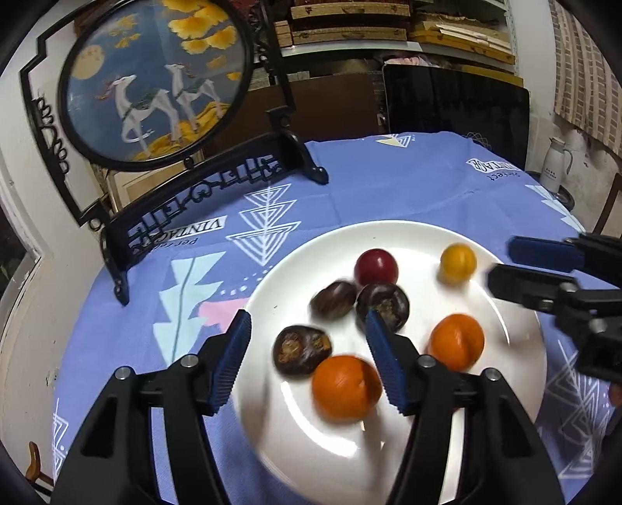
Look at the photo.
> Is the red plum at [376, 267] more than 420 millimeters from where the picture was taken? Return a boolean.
False
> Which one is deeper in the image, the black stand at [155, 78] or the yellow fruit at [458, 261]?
black stand
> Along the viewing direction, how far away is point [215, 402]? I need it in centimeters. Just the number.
6.5
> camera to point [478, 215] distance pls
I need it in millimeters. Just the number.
269
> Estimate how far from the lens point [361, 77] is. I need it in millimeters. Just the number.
828
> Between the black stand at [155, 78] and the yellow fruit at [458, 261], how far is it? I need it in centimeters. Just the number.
42.6
